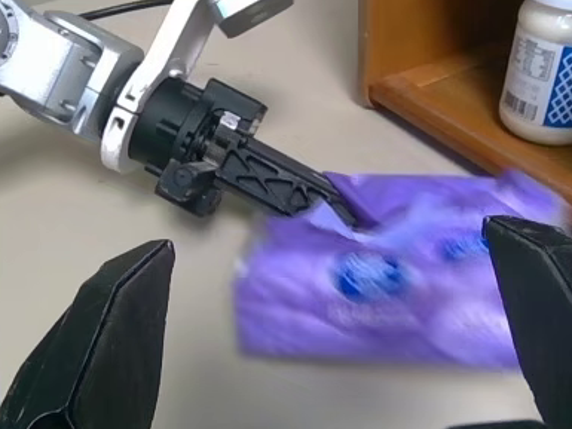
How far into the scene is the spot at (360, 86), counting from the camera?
around 408mm

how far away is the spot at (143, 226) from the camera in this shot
around 306mm

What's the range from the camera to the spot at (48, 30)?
around 268mm

